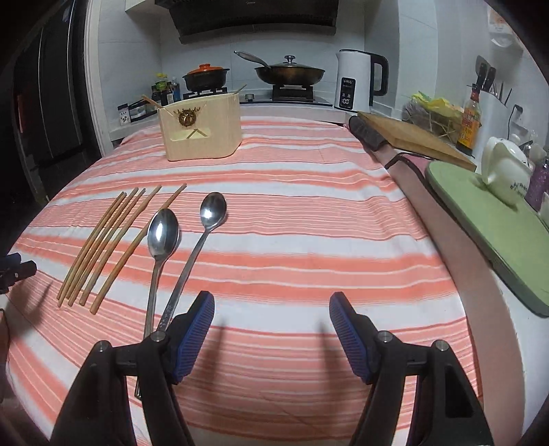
Need depth of the wooden board near <411, 139> from the camera. -> 0.290 m.
As seen in the photo, which lies farther from the camera: the beige utensil holder near <202, 130> or the orange-and-white striped cloth near <308, 240>? -> The beige utensil holder.
What depth does the camera see the white kettle near <357, 81> at? -> 0.516 m.
Check if the clay pot near <206, 77> is closer to camera than point <323, 242>. True or false? -> False.
Determine the distance from the clay pot near <206, 77> to the white kettle near <357, 81>. -> 0.668 m.
Depth check: is the lidded pan near <290, 73> in front of point <338, 147> from the camera's point of view? True or false? -> False.
Depth of point <336, 403> from the viewer? -> 0.100 m.
